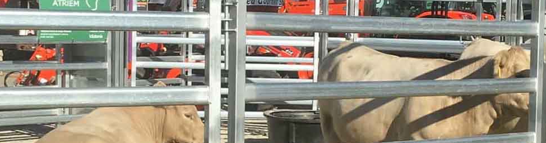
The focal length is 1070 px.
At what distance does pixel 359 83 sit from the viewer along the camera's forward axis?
4.05 meters

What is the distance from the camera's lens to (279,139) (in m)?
10.2

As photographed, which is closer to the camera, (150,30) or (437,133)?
(150,30)

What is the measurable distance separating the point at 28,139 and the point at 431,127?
6.67 m

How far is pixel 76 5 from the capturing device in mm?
10297

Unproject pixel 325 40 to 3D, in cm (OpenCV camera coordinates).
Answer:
(53, -32, 1087)

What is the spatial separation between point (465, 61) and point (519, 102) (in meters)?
0.51

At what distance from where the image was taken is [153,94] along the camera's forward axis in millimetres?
3413

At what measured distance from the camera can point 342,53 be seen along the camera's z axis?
7386 mm

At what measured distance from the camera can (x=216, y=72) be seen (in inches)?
137

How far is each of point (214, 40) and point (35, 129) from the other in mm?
9243

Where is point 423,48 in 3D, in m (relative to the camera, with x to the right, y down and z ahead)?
(1.44, -0.22, 10.23)

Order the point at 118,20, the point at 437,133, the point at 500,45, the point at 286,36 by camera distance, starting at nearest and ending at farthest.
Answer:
the point at 118,20 < the point at 437,133 < the point at 500,45 < the point at 286,36

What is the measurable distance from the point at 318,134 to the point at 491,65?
4.33 m

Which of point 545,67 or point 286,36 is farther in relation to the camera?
point 286,36

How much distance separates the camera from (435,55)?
14602mm

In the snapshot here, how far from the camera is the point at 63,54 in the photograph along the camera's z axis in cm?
1157

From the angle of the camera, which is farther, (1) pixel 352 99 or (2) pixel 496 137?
(1) pixel 352 99

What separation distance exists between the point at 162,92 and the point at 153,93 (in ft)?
0.12

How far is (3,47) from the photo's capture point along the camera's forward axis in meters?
27.8

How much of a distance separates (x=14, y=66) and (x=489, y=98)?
5.86 meters

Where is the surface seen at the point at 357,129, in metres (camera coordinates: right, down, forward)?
(0.52, 0.36, 6.55)

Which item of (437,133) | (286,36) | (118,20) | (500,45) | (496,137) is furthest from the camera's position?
(286,36)
